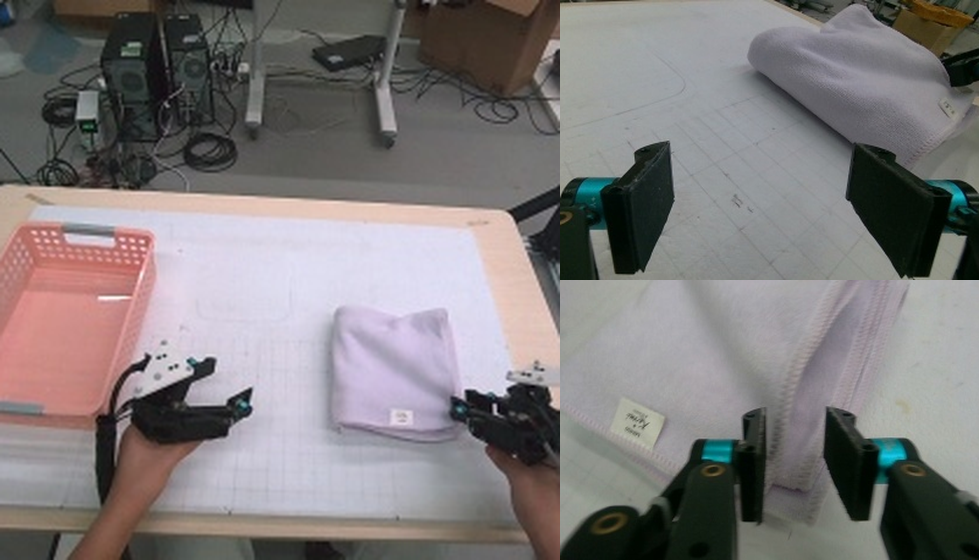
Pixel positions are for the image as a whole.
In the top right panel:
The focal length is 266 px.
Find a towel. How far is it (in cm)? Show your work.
Location: (867, 78)
Endpoints: (800, 26), (945, 140)
Apparent size = √((945 - 800)² + (140 - 26)²) = 184 px
Real size ≈ 16.4 cm
Depth = focal length × real size / apparent size = 266 × 16.4 / 184 = 23.7 cm
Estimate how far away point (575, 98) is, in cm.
20.5
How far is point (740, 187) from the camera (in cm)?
17.2
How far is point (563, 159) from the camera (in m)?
0.162
